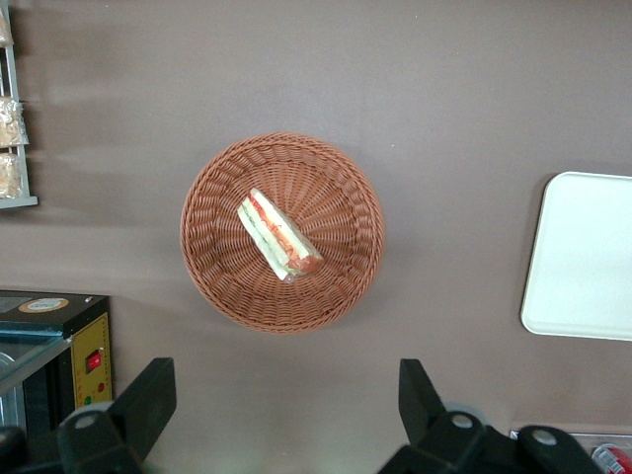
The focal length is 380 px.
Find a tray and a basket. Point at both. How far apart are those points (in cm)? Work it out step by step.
Tray: pixel (583, 259), depth ~ 60.8 cm
Basket: pixel (283, 303), depth ~ 60.3 cm
Gap in the image plane ~ 48.2 cm
Depth gap = 60.8 - 60.3 = 0.5 cm
Distance = sqrt(gap in the image plane**2 + depth gap**2) = sqrt(48.2**2 + 0.5**2) = 48.2 cm
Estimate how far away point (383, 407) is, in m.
0.663
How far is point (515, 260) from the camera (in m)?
0.612
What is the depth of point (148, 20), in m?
0.545
